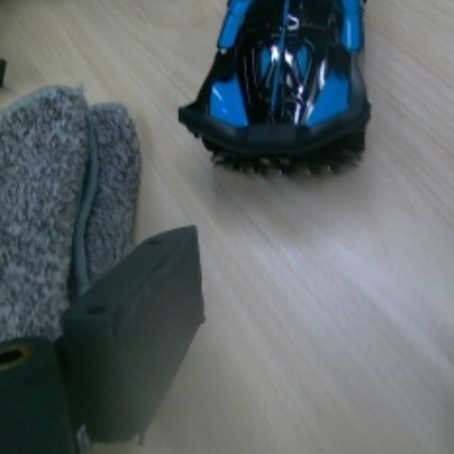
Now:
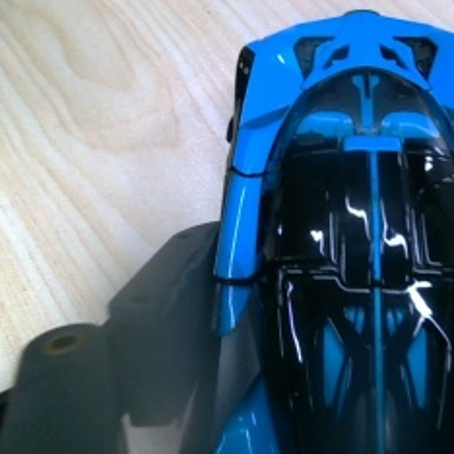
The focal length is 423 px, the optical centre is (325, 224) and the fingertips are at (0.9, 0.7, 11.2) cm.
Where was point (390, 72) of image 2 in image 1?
out of view
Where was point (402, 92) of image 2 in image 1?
out of view
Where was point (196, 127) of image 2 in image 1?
[215, 17]
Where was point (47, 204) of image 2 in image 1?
[133, 50]
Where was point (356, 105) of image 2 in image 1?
out of view
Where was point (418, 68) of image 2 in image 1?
out of view
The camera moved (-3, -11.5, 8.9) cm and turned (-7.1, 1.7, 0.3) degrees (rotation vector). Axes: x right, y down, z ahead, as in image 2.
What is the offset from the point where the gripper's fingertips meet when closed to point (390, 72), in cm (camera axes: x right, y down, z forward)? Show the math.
Match in image 1: out of view, so can't triangulate
Depth ≈ 8.3 cm
Right of the camera = (x − centre x) × depth ÷ focal length = (390 − 325) × 8.3 ÷ 423 = 1.3 cm
Down from the camera = (y − centre y) × depth ÷ focal length = (72 − 224) × 8.3 ÷ 423 = -3.0 cm
From the fingertips = (right, down, depth) − fingertips = (1.3, -3.0, 8.3) − (0.9, 0.7, 11.2) = (0.4, -3.7, -2.9) cm
Between the fingers? no
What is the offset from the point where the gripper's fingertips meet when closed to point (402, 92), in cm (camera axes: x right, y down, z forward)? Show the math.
Match in image 1: out of view, so can't triangulate
Depth ≈ 8.2 cm
Right of the camera = (x − centre x) × depth ÷ focal length = (402 − 325) × 8.2 ÷ 423 = 1.5 cm
Down from the camera = (y − centre y) × depth ÷ focal length = (92 − 224) × 8.2 ÷ 423 = -2.6 cm
From the fingertips = (right, down, depth) − fingertips = (1.5, -2.6, 8.2) − (0.9, 0.7, 11.2) = (0.6, -3.3, -3.0) cm
Between the fingers? no
